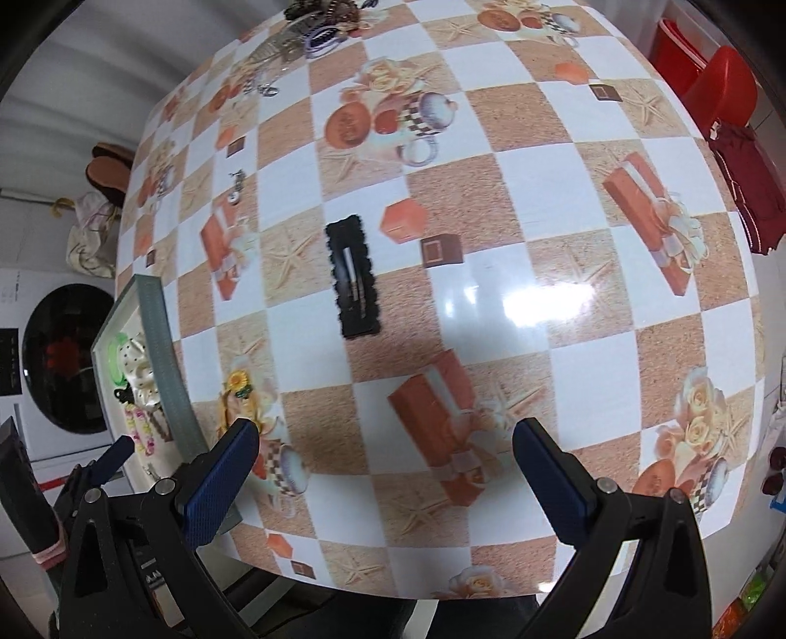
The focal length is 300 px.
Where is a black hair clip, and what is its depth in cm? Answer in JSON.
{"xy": [353, 279], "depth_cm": 19.9}
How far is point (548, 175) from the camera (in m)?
0.157
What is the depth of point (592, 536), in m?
0.044
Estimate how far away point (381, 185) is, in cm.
19.4
